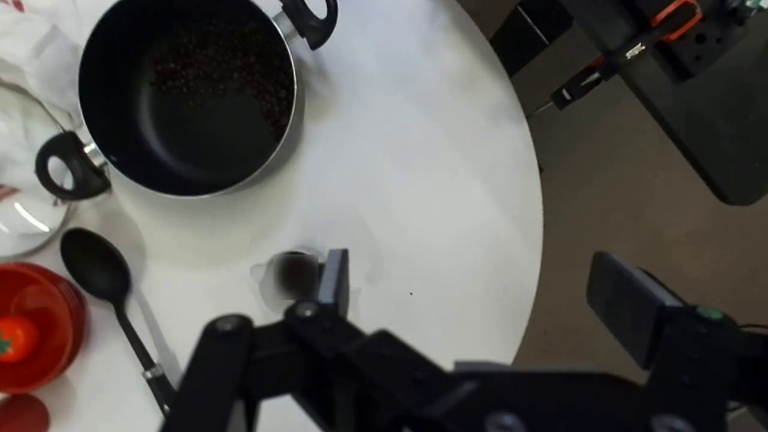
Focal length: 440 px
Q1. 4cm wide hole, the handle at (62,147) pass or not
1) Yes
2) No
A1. 2

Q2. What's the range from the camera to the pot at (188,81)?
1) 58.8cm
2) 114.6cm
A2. 1

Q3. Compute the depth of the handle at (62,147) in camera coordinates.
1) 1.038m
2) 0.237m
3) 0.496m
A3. 3

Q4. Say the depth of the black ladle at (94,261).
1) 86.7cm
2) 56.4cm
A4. 2

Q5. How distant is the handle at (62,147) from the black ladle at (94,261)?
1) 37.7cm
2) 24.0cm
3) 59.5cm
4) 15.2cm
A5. 4

